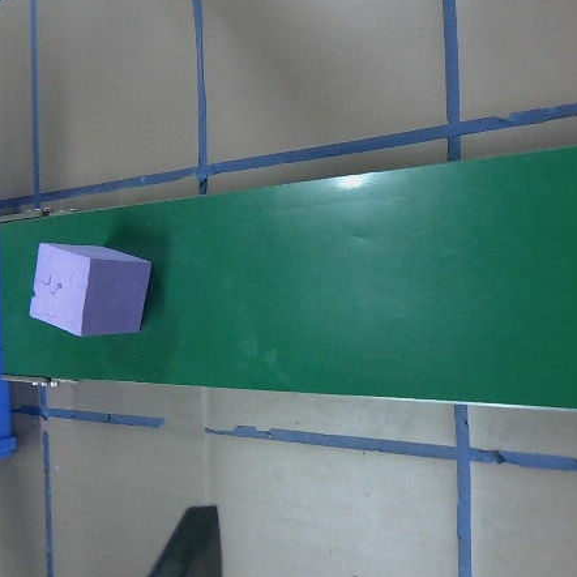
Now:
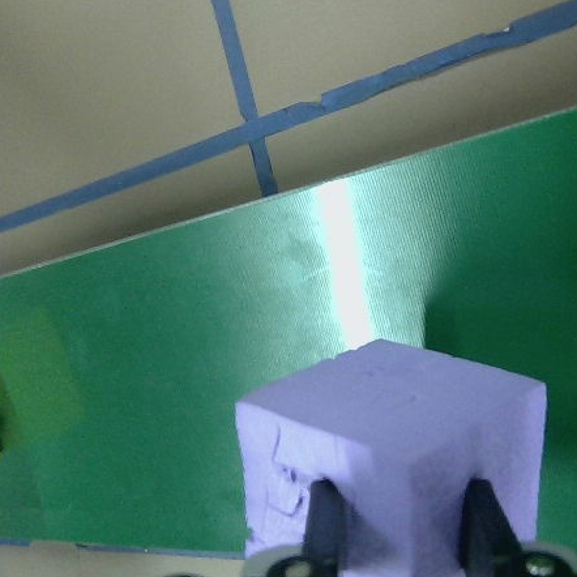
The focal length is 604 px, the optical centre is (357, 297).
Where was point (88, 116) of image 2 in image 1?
[325, 101]
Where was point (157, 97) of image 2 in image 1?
[385, 97]
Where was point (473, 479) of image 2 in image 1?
moved
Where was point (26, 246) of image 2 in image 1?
[241, 185]
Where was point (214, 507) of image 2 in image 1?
[386, 362]
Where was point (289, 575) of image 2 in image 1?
on the gripper
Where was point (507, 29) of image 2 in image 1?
out of view
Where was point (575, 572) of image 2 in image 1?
on the gripper
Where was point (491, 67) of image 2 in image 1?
out of view
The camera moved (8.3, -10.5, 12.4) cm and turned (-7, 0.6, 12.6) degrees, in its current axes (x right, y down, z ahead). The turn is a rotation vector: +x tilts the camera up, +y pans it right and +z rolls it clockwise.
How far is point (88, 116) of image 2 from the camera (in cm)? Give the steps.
Match in image 1: (325, 101)
Lens distortion: small
Corrected for the turn = (325, 101) rotated by (7, -0.6, -12.6) degrees = (265, 29)
Shift in x = 265 - 88 = 177 px
Pixels from centre = 265 - 357 = -92 px
Depth = (focal length * move right - pixels from centre * move ahead) / shift = (604 * 8.3 - (-92) * 12.4) / 177 = (5013.2 - (-1140.8)) / 177 = 6154 / 177 = 34.8 cm
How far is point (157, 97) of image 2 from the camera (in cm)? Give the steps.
Match in image 1: (385, 97)
Lens distortion: small
Corrected for the turn = (385, 97) rotated by (7, -0.6, -12.6) degrees = (325, 11)
Shift in x = 325 - 157 = 168 px
Pixels from centre = 325 - 357 = -32 px
Depth = (focal length * move right - pixels from centre * move ahead) / shift = (604 * 8.3 - (-32) * 12.4) / 168 = (5013.2 - (-396.8)) / 168 = 5410 / 168 = 32.2 cm
